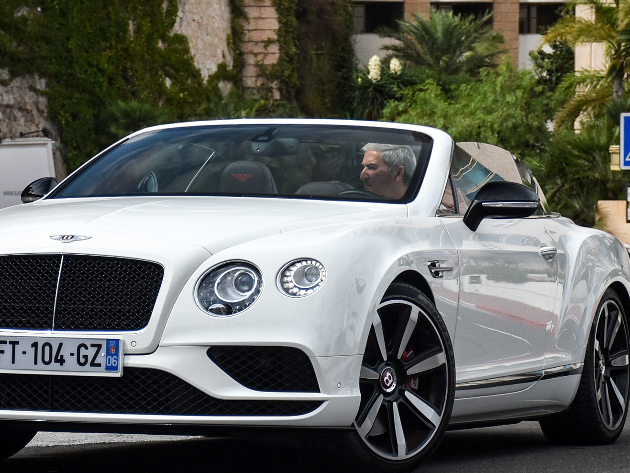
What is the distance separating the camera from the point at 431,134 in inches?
322

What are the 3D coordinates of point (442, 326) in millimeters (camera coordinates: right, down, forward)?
(523, 371, 7098)

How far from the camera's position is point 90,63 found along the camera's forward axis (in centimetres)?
4128

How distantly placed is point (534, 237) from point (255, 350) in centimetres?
246

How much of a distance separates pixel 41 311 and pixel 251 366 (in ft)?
2.72

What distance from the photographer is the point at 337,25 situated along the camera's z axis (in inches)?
2035

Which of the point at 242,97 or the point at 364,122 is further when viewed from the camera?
the point at 242,97

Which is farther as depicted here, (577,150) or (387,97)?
(387,97)

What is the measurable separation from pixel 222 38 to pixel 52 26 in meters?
6.83

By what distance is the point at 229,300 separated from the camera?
21.0ft

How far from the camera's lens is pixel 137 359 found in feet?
20.9

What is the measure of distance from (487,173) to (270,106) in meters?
37.6

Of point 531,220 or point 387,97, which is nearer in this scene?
point 531,220

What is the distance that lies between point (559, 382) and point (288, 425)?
248 centimetres

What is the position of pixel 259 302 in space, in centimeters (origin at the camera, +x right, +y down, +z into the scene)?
(-21, 24, 639)

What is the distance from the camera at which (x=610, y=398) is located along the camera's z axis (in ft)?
30.2

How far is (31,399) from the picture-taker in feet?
21.4

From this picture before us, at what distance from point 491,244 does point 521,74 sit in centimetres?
6125

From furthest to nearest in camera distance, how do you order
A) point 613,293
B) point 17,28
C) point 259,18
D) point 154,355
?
point 259,18 → point 17,28 → point 613,293 → point 154,355

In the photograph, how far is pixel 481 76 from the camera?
6857cm

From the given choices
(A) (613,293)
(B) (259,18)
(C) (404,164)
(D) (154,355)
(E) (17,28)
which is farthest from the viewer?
(B) (259,18)

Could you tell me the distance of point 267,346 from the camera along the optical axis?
6.38 meters

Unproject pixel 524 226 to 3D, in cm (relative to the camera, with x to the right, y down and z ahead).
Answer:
(102, -5, 844)
